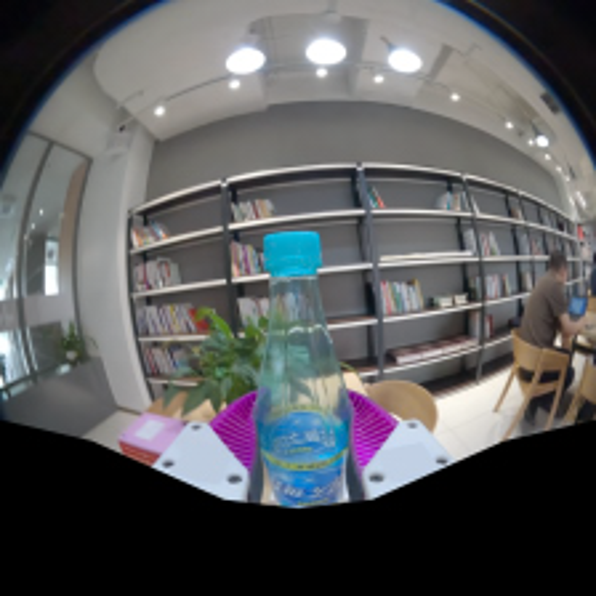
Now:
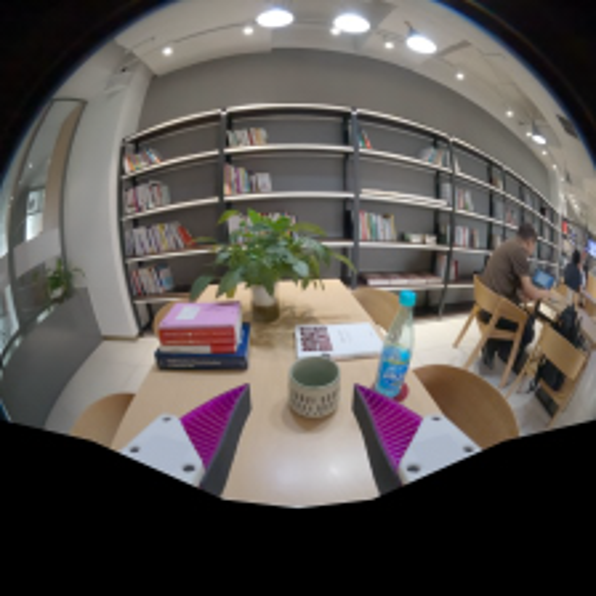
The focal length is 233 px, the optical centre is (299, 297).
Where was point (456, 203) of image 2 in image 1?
[482, 250]
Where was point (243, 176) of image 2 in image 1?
[251, 255]
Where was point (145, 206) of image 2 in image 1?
[154, 284]
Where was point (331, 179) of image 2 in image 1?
[346, 249]
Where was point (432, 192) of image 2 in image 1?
[456, 244]
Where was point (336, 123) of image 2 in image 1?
[345, 185]
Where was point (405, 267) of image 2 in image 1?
[437, 335]
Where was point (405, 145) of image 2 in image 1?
[420, 196]
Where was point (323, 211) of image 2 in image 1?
[341, 286]
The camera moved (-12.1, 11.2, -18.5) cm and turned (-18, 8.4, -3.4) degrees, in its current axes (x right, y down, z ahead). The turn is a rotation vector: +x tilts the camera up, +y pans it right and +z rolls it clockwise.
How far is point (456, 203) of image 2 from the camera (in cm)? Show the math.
In image 1: (482, 250)
Lens distortion: too large to triangulate
Depth by eye ~ 187.5 cm
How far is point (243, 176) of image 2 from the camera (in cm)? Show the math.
In image 1: (251, 255)
Lens distortion: too large to triangulate
Depth by eye ~ 170.2 cm
